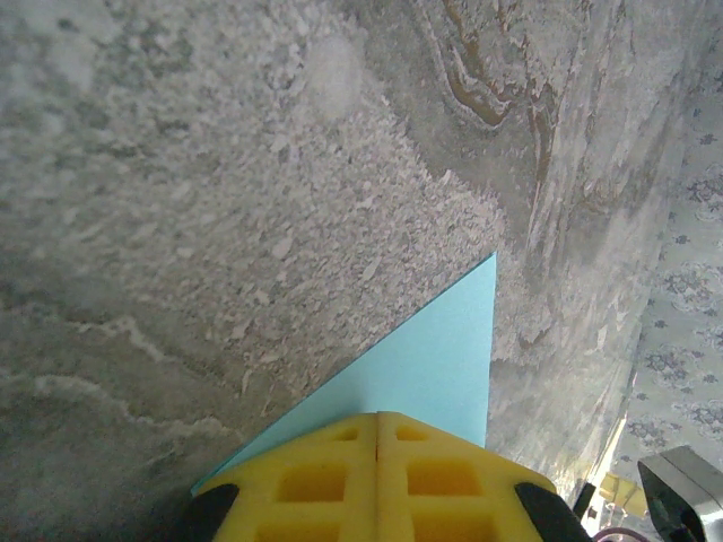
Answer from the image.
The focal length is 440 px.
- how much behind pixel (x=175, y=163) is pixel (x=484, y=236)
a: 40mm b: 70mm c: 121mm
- b
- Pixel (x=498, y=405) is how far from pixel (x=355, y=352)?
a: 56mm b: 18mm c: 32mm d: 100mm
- d
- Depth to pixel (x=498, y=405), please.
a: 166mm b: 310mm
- a
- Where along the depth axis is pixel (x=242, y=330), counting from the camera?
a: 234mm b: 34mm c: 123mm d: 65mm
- d
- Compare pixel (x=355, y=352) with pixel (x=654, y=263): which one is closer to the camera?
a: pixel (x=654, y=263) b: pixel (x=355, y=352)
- b
